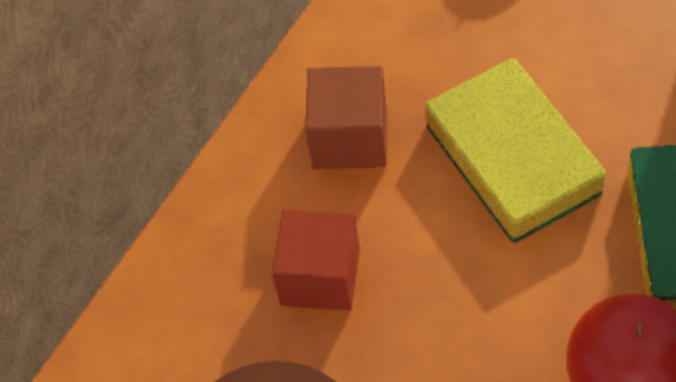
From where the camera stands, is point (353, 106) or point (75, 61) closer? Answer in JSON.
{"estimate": "point (353, 106)"}

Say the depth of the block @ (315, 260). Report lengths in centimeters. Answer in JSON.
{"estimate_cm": 86.2}

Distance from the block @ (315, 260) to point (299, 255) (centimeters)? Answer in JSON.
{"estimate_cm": 1.1}

